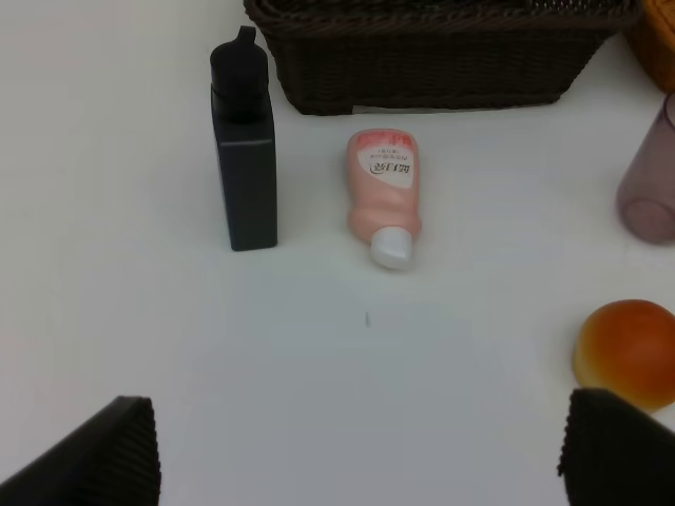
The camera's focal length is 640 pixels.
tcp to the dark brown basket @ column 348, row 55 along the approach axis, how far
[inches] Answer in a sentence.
Looking down the gripper's axis, the fingertips are behind the dark brown basket @ column 348, row 55 by 15.5 in.
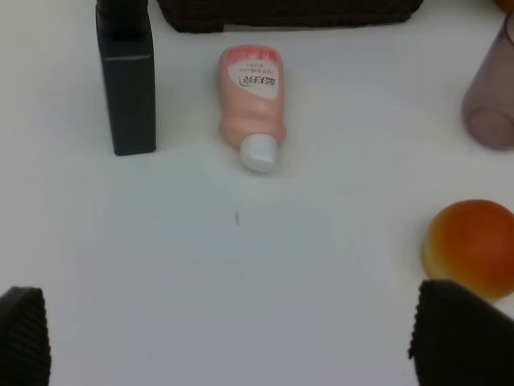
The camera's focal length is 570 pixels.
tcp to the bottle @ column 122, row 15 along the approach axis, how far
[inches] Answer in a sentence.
Looking down the gripper's axis, the fingertips are behind the bottle @ column 122, row 15 by 10.4 in.
